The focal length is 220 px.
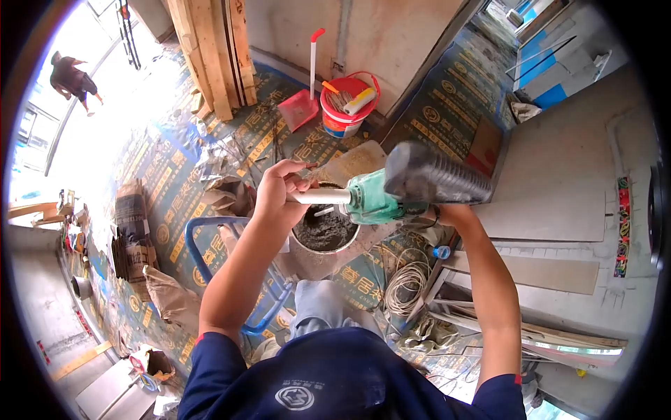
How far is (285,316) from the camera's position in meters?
1.333

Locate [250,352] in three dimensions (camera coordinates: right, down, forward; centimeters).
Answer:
(-63.3, 99.0, 122.0)

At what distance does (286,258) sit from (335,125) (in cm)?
86.9

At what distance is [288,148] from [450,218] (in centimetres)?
131.1

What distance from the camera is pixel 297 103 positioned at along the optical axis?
4.664 ft

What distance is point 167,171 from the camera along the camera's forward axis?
129.1cm

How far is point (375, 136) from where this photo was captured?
4.734ft

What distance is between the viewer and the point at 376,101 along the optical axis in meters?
1.082

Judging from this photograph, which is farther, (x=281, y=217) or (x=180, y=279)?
(x=180, y=279)

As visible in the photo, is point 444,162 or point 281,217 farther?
point 281,217

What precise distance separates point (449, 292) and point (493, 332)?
152.8cm

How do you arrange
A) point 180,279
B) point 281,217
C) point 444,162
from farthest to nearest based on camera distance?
point 180,279 > point 281,217 > point 444,162

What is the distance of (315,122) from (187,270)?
149.3 centimetres

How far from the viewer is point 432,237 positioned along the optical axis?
1330mm

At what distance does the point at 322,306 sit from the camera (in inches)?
24.81

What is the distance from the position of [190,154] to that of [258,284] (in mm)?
1534

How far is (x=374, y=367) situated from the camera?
0.286 m

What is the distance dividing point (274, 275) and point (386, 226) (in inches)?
28.22

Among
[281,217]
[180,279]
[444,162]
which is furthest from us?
[180,279]

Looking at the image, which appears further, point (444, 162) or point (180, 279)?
point (180, 279)

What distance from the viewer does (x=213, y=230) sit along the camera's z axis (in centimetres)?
139.7

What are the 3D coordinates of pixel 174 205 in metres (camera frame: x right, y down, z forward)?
(-1.273, -0.072, 1.307)

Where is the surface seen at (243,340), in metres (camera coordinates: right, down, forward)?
(-0.690, 0.917, 1.254)
